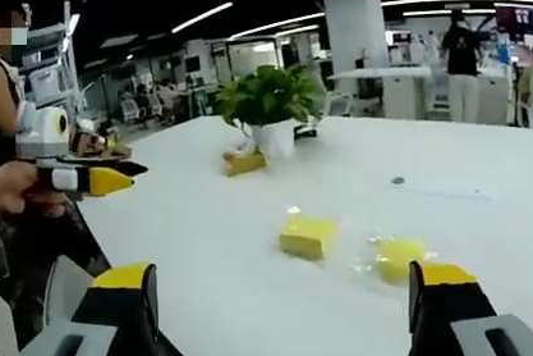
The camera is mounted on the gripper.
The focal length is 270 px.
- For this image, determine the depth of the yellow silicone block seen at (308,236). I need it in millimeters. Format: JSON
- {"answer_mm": 449}
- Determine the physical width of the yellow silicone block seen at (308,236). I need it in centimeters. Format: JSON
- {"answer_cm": 8.6}
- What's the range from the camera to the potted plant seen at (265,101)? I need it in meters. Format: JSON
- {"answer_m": 0.797}
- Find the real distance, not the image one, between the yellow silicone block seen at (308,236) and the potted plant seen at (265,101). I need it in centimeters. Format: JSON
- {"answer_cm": 46.3}
